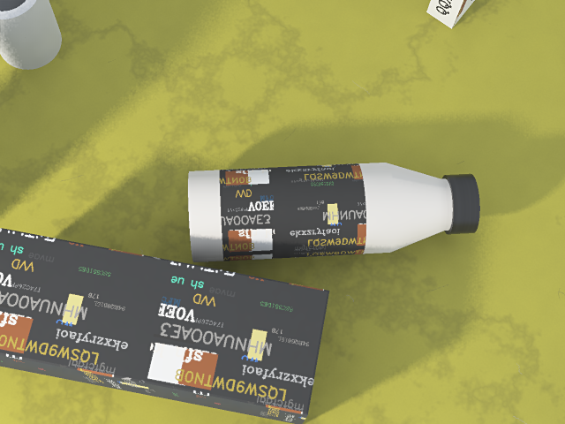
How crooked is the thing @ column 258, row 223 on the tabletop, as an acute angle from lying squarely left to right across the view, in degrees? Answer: 4
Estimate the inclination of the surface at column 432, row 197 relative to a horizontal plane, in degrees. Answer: 19
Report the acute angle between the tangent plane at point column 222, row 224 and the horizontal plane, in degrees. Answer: 30
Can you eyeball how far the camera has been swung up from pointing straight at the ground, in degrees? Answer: 19
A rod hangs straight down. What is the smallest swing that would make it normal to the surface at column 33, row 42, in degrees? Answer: 89
